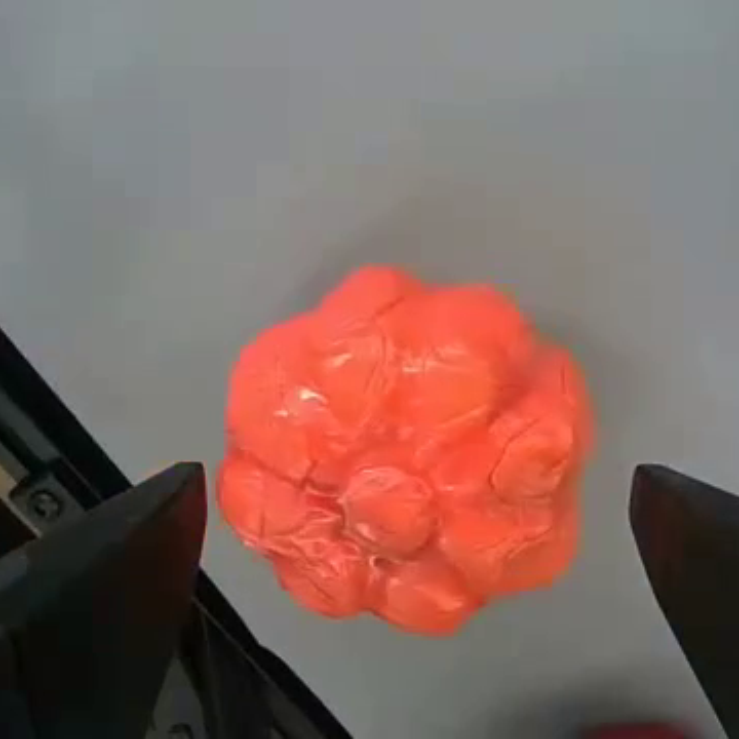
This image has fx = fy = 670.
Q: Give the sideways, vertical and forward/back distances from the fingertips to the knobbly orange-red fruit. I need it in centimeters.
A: Approximately 0.2 cm left, 0.3 cm up and 0.7 cm forward.
